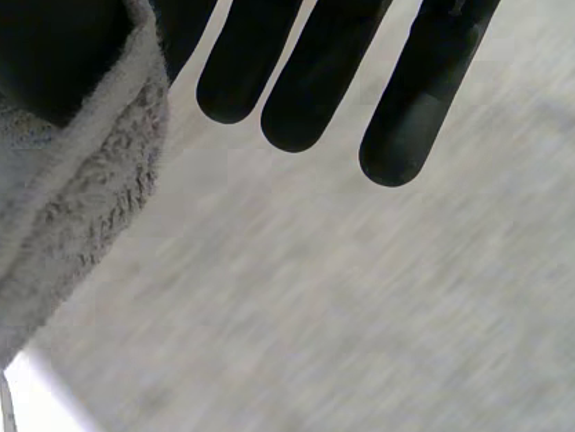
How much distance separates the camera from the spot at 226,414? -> 56.2cm
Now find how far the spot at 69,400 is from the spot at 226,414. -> 16.8cm
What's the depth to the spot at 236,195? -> 57.6cm
